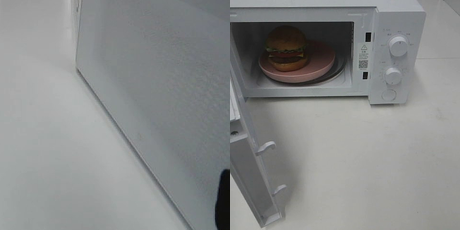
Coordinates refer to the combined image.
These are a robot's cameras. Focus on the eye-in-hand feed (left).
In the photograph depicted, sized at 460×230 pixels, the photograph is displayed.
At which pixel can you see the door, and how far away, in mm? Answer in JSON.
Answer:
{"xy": [189, 94], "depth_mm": 321}

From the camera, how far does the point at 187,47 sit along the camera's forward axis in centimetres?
30.4

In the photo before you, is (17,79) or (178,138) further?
(17,79)

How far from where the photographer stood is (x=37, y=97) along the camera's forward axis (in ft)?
1.585

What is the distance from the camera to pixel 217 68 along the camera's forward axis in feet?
0.927

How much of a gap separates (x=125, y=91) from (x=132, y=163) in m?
0.088

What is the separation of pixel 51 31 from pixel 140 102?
263 millimetres

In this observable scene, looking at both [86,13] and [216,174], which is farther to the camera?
[86,13]

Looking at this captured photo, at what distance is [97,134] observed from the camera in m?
0.453

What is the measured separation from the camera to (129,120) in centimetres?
43.3

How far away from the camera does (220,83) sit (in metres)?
0.285

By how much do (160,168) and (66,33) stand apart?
0.987 feet

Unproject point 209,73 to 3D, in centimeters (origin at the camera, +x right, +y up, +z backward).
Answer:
(7.6, 3.4, -29.2)

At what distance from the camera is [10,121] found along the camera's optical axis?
449 mm

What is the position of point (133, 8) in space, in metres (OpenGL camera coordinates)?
(0.019, 0.108, -0.354)

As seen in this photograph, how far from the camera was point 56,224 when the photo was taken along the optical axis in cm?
36.9

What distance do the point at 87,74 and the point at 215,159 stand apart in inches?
9.54

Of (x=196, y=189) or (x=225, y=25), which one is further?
(x=196, y=189)
